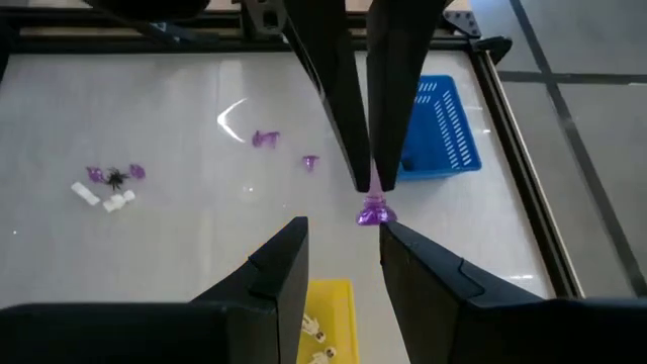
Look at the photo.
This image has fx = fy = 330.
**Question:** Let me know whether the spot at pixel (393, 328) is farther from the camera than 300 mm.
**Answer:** Yes

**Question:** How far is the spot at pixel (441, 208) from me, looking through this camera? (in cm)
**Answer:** Approx. 45.9 cm

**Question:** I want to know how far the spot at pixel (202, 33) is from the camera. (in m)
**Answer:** Approx. 0.500 m

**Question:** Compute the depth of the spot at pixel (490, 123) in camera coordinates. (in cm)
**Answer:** Approx. 52.8 cm

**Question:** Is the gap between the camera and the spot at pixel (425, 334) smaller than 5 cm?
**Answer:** No

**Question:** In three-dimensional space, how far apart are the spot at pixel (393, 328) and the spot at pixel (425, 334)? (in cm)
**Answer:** Approx. 35.0 cm

